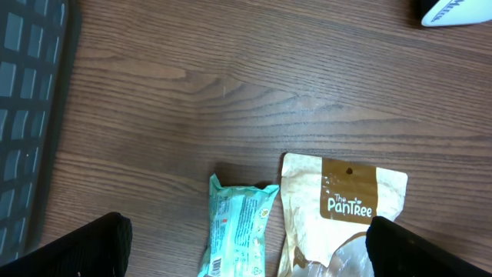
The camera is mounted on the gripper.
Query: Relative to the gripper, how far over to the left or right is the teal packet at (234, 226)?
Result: 1.3 centimetres left, approximately.
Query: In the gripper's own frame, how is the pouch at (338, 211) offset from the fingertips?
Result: You'd move 10.0 centimetres right, 11.7 centimetres down and 13.7 centimetres forward.
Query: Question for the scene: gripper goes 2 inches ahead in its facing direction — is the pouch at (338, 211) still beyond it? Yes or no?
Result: yes
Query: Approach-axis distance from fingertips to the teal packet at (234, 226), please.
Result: 13.3 centimetres more.
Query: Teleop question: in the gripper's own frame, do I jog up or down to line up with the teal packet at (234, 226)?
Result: You'd move down.
